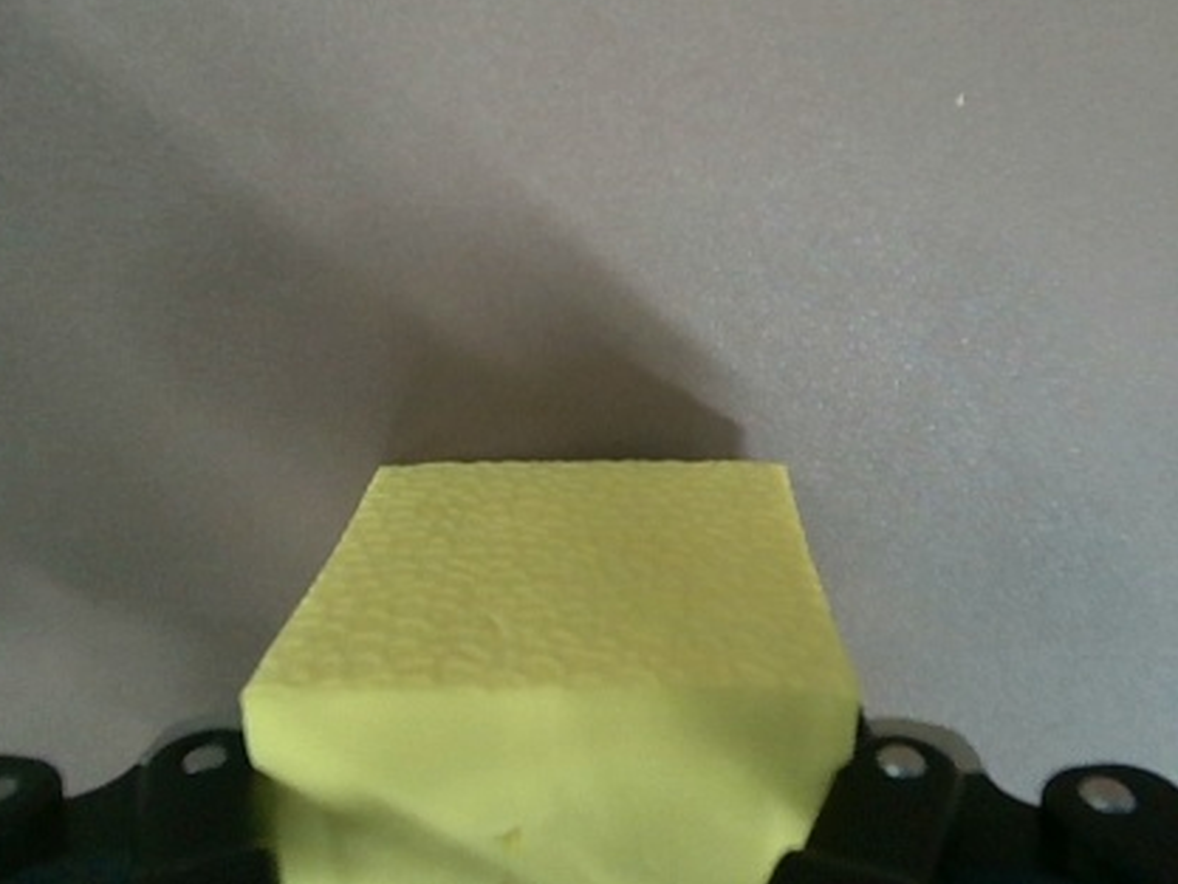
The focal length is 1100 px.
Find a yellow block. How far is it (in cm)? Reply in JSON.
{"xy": [555, 707], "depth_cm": 10.4}
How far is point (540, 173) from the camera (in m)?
0.156
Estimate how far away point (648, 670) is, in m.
0.107
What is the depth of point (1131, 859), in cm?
9.7
